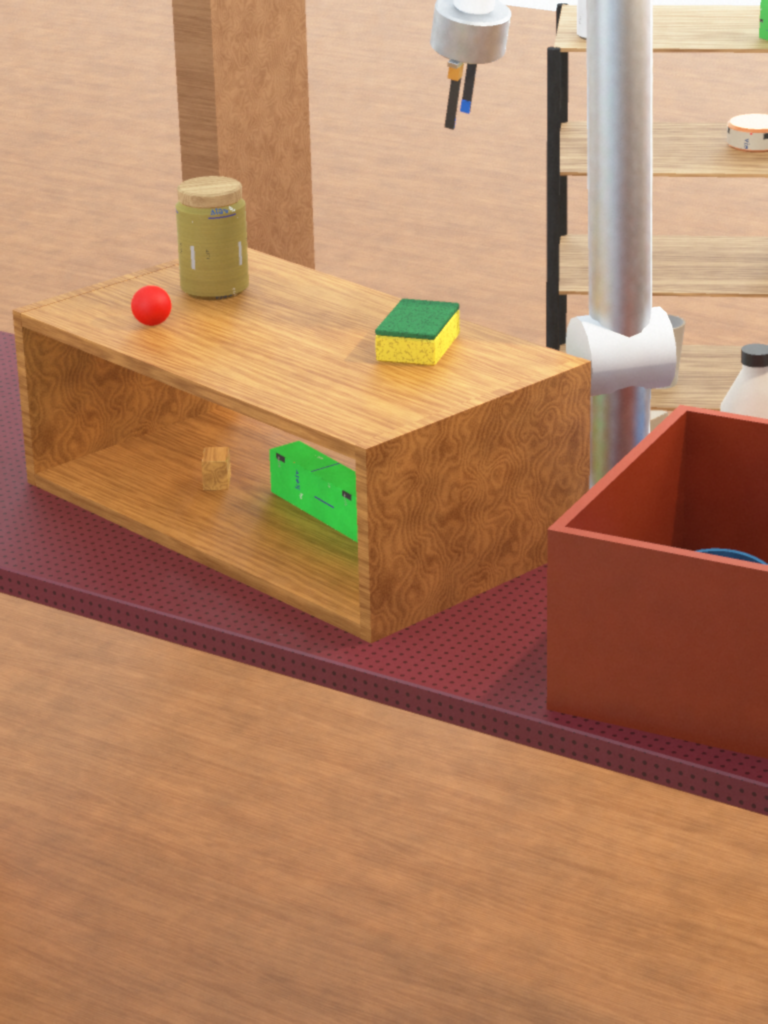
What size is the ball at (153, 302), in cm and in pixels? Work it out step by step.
Actual size ≈ 3.9 cm
Edges: (137, 319), (165, 291)
Size in pixels = √((165 − 137)² + (319 − 291)²) = 40 px
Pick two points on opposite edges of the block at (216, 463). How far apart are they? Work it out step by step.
Actual size ≈ 4.4 cm
Edges: (216, 447), (216, 489)
Size in pixels = 489 − 447 = 42 px
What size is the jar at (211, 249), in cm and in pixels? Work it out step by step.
Actual size ≈ 12.4 cm
Edges: (209, 176), (214, 299)
Size in pixels = √((214 − 209)² + (299 − 176)²) = 123 px
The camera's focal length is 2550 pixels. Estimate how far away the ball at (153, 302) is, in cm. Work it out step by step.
Distance from the camera = focal length × actual size ÷ size in pixels = 2550 × 3.9 ÷ 40 = 248.6 cm
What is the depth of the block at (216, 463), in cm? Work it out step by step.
Distance from the camera = focal length × actual size ÷ size in pixels = 2550 × 4.4 ÷ 42 = 267.1 cm
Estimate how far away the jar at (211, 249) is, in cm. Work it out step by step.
Distance from the camera = focal length × actual size ÷ size in pixels = 2550 × 12.4 ÷ 123 = 257.1 cm
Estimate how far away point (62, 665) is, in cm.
380.1
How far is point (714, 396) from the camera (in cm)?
375.6
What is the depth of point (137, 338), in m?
2.486
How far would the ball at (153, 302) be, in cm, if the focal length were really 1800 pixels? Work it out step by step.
Distance from the camera = focal length × actual size ÷ size in pixels = 1800 × 3.9 ÷ 40 = 175.5 cm
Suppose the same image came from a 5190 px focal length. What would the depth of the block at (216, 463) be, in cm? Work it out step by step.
Distance from the camera = focal length × actual size ÷ size in pixels = 5190 × 4.4 ÷ 42 = 543.7 cm
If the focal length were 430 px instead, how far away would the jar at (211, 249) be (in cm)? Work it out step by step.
Distance from the camera = focal length × actual size ÷ size in pixels = 430 × 12.4 ÷ 123 = 43.3 cm
